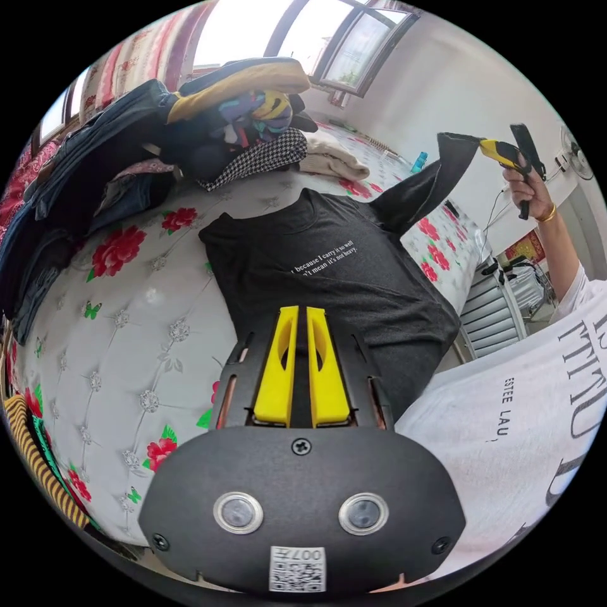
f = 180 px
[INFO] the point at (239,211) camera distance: 51 cm.
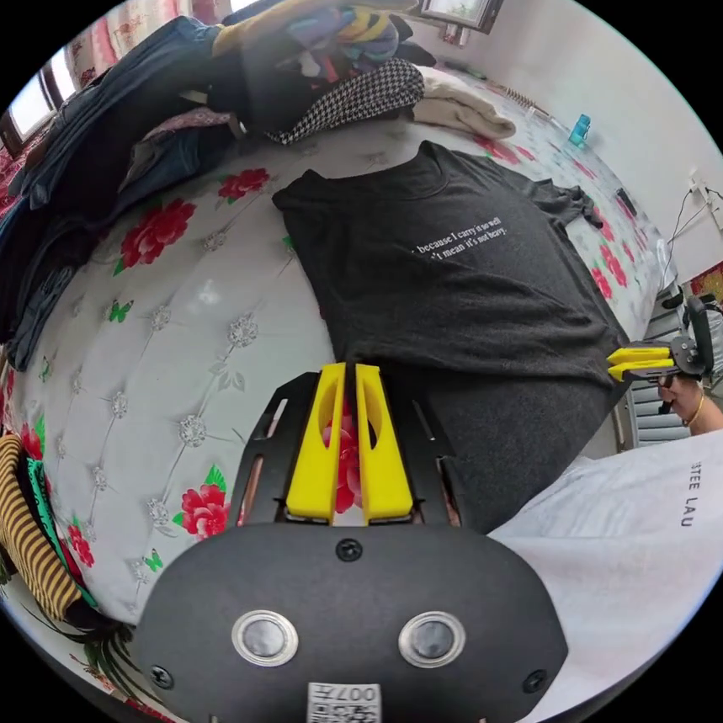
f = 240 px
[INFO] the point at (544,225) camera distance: 46 cm.
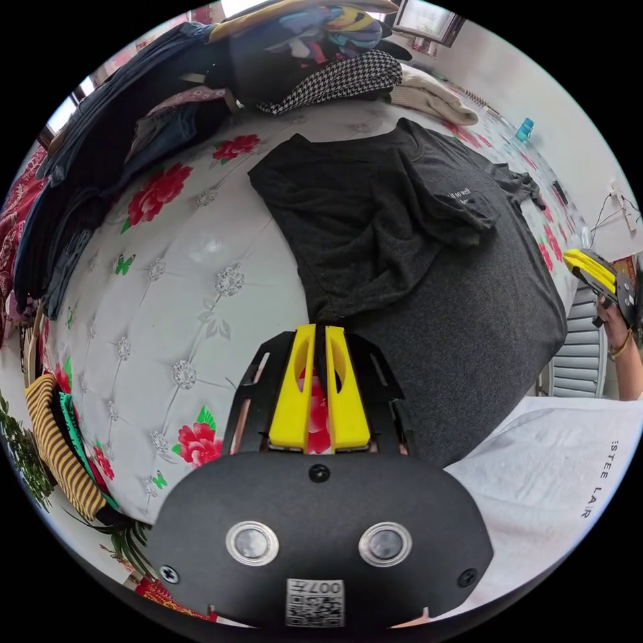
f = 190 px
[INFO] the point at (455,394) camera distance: 26 cm.
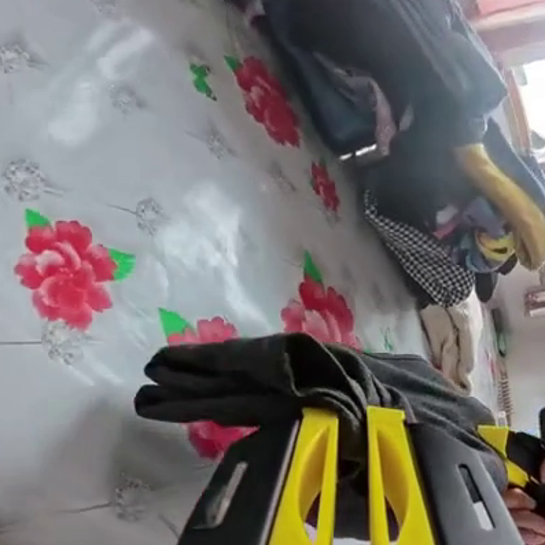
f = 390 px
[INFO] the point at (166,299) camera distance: 49 cm.
